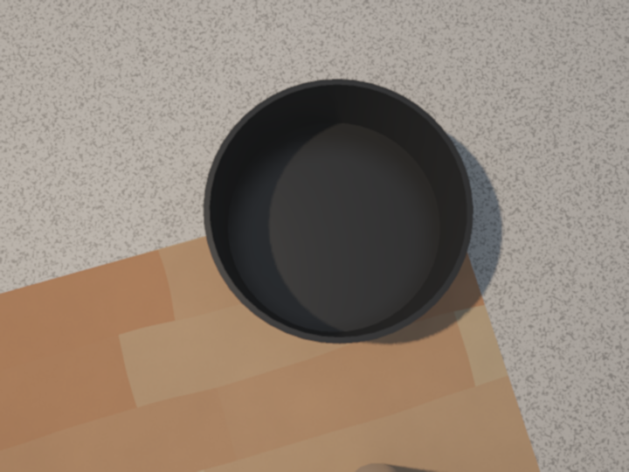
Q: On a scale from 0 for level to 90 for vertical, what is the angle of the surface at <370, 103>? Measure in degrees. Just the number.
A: 89
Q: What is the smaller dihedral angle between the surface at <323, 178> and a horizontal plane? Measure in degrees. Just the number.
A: 0
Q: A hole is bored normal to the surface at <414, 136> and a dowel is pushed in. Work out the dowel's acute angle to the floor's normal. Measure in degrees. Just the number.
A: 88
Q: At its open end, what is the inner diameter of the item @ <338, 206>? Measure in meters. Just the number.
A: 0.105
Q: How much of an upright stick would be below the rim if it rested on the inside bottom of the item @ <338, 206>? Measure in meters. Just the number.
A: 0.041
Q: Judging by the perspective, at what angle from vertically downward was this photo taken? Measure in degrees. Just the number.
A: 9
